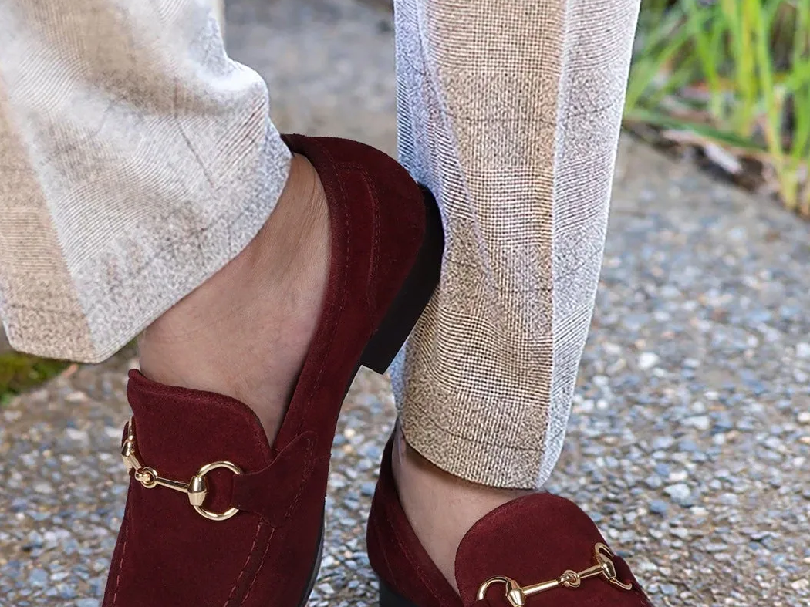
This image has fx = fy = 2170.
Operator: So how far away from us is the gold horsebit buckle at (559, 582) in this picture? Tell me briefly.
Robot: Looks like 94.4 cm.
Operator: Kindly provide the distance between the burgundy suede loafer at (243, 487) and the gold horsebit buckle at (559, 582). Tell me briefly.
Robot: Roughly 14.6 cm in a straight line.
